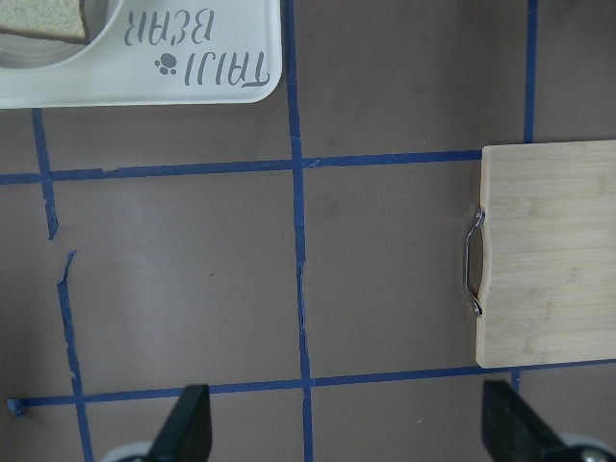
required lateral move for the bread: left
the bread z-depth: 0.361 metres
Image up/down needed from the gripper axis for the bread: up
